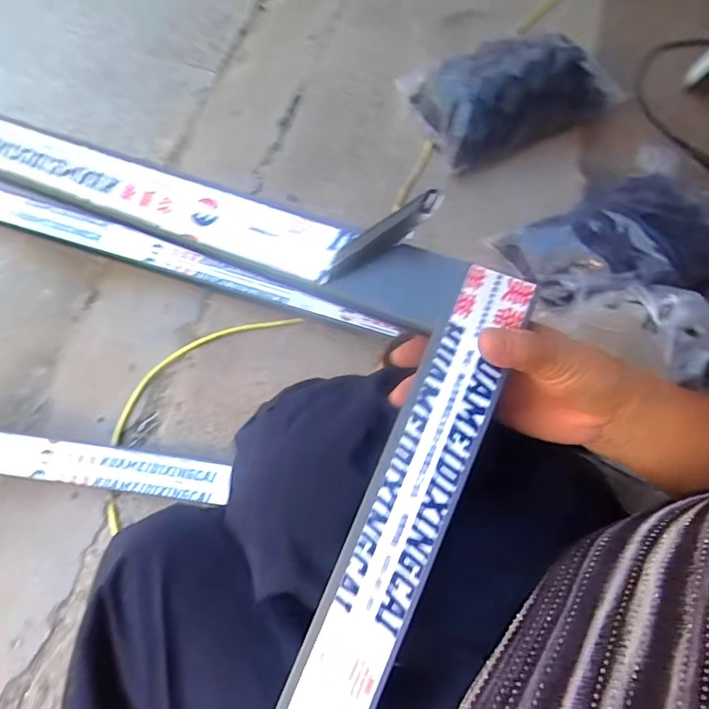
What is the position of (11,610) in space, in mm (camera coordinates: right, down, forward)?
(-480, 358, 671)

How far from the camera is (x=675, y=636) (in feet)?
0.612

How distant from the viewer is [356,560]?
275 millimetres

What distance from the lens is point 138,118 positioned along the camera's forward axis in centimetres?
101.5

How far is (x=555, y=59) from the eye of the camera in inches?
36.35

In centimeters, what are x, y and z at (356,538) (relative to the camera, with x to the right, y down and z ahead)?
(0.1, 10.6, 27.7)

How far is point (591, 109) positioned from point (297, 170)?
0.643 metres

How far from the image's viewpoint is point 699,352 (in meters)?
0.736

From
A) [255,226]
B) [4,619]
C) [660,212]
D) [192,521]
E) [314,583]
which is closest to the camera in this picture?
[314,583]

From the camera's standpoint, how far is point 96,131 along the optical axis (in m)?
1.060

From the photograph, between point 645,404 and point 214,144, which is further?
point 214,144

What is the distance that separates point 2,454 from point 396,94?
0.966m

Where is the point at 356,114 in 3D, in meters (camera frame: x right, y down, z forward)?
(0.004, -0.494, 0.984)

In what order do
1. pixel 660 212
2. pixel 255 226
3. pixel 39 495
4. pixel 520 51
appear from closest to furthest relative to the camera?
pixel 255 226 < pixel 39 495 < pixel 660 212 < pixel 520 51

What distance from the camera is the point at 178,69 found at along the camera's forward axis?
113.0cm

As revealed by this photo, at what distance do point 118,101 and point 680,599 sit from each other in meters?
1.219

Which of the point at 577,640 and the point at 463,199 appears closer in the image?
the point at 577,640

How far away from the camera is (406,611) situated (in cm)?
26.5

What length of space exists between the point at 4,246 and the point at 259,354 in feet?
1.910

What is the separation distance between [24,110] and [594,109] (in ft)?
4.052

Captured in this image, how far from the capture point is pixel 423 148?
95.5 cm

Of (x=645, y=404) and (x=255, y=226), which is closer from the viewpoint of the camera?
(x=645, y=404)

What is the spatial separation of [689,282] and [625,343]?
213 mm
